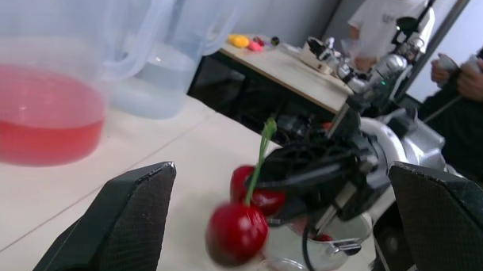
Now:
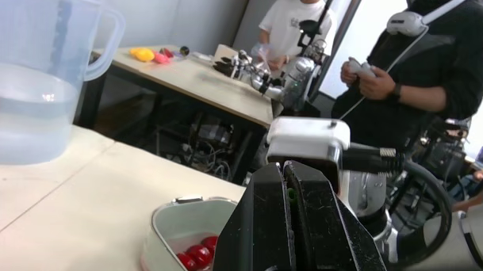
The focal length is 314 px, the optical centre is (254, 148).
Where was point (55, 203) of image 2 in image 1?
[172, 151]
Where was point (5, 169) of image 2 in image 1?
[138, 119]
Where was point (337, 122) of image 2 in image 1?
moved
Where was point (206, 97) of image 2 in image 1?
[293, 85]
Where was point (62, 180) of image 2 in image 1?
[176, 135]
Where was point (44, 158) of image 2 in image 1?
[164, 115]
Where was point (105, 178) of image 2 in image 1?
[208, 140]
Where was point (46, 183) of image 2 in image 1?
[165, 135]
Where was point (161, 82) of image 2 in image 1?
[253, 67]
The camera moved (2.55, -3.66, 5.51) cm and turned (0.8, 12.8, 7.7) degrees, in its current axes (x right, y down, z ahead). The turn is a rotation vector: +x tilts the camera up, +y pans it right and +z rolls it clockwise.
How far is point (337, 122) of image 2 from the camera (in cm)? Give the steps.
Same point in image 1: it moved, so can't triangulate
Depth by eye ≈ 18.0 cm
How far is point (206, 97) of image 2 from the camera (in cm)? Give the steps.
Same point in image 1: (293, 85)
Lens distortion: small
With the camera's turn undone = (293, 85) rotated by (-0.8, -12.8, -7.7) degrees = (214, 90)
Parallax in x = 214 − 206 = 8 px, too small to triangulate
Depth by eye ≈ 124.0 cm
